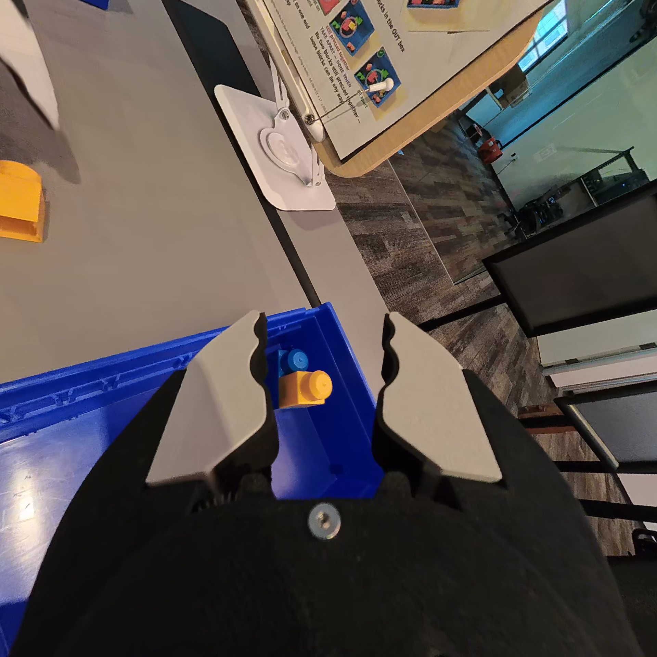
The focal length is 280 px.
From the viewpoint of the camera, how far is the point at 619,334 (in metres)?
3.035

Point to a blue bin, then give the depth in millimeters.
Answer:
(106,373), 171 millimeters

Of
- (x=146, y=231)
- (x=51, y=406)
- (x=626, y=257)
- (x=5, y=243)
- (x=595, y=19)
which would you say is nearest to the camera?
(x=51, y=406)

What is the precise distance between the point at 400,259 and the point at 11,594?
2.215 meters

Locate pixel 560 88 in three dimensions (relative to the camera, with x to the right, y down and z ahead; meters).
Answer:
(3.913, -4.046, 4.653)

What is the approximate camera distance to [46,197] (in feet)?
0.829

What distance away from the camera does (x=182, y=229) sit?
325 mm

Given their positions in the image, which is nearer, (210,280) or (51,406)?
(51,406)

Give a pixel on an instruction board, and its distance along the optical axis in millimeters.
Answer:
(373, 64), 294 millimeters

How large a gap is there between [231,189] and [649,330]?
167.65 inches

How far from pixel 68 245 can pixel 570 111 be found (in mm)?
7076

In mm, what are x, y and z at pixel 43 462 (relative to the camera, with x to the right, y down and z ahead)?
(-206, 97, 199)

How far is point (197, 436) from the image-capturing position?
0.228 feet

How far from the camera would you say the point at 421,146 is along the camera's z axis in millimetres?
3504

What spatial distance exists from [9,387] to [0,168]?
208 millimetres

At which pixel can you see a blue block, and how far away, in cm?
[293, 361], 28.8 cm

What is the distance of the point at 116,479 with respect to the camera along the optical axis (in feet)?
0.198

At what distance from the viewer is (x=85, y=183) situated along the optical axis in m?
0.276

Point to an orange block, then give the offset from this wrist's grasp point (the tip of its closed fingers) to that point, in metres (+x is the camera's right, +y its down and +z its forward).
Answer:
[306, 389], offset (-0.019, 0.063, 0.109)

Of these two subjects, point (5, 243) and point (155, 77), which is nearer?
point (5, 243)

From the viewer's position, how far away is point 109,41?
34.5 cm
